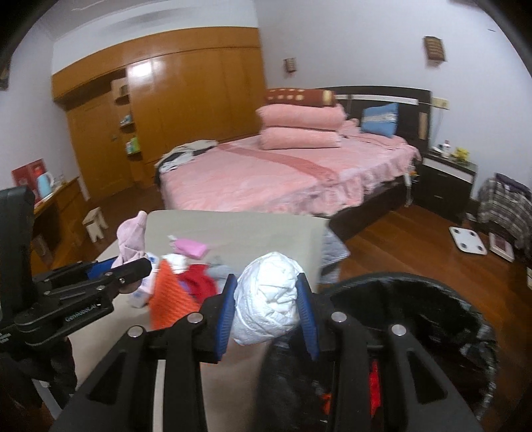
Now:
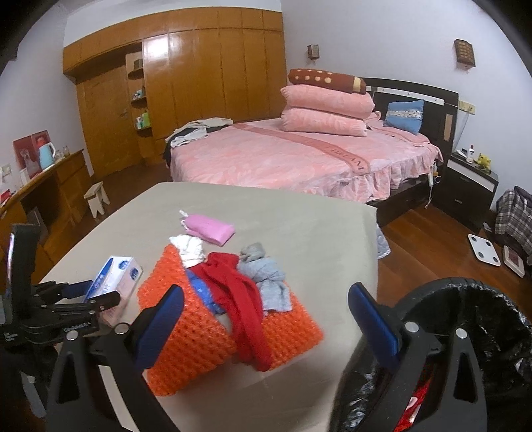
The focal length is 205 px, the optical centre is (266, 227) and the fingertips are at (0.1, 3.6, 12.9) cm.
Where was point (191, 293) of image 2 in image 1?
[179, 290]
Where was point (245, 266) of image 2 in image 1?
[209, 271]
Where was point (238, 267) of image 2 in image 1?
[206, 272]
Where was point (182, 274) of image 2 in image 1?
[172, 278]
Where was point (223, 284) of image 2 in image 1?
[197, 283]
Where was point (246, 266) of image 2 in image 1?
[209, 271]
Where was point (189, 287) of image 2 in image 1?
[177, 286]
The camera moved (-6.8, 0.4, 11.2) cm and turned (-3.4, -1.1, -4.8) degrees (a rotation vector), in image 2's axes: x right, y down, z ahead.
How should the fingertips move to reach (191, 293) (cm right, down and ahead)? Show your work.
Same point in image 1: (179, 290)
Lens distortion: too large to triangulate
Depth by eye ~ 16.9 cm
Right of the camera ~ -6.7 cm
Down from the camera ~ 6.0 cm
From the fingertips = (right, down, depth) - fingertips = (-6.7, 6.0, 16.9) - (0.1, 3.6, 12.9) = (-6.8, 2.4, 4.0) cm
Between the fingers? no
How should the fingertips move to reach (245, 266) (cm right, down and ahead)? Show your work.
Same point in image 1: (209, 271)
Lens distortion: too large to triangulate
Depth by eye ~ 20.7 cm
Right of the camera = (x - centre x) * depth / focal length = (245 - 266) * 20.7 / 205 = -2.1 cm
Down from the camera = (y - centre y) * depth / focal length = (266 - 227) * 20.7 / 205 = 3.9 cm
From the fingertips = (right, down, depth) - fingertips = (-2.1, 3.9, 20.7) - (0.1, 3.6, 12.9) = (-2.2, 0.3, 7.8) cm
Between the fingers? no
